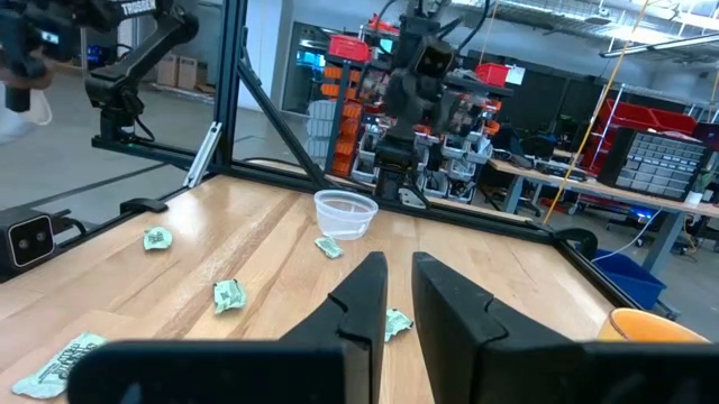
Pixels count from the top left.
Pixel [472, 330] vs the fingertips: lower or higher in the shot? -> Lower
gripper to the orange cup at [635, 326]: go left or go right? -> Right
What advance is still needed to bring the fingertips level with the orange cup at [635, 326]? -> 15.4 cm
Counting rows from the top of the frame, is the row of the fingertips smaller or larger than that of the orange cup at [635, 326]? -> Smaller
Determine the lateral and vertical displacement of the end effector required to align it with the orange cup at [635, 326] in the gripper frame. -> Right 22.1 cm, down 14.8 cm
